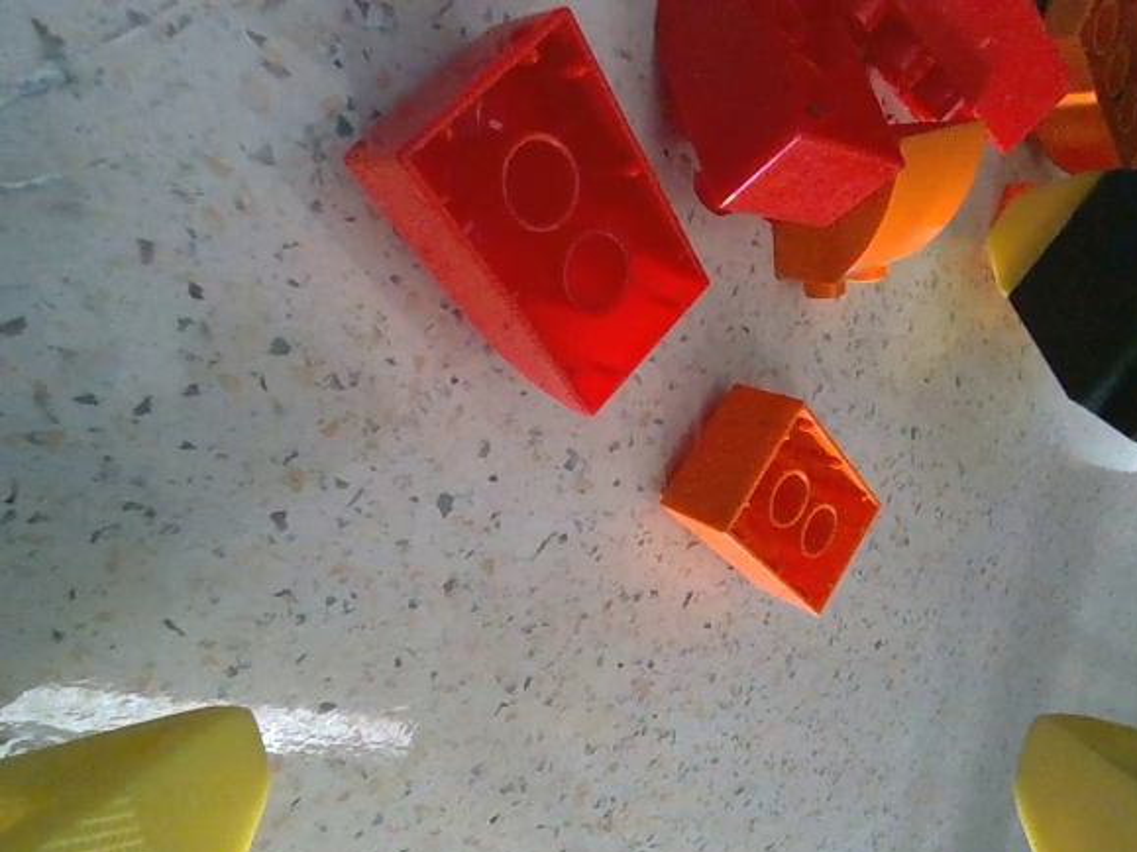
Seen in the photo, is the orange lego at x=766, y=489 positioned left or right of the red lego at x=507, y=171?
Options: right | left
right
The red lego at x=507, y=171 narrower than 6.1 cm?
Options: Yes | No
Yes
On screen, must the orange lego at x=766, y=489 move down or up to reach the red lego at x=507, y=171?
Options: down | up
up
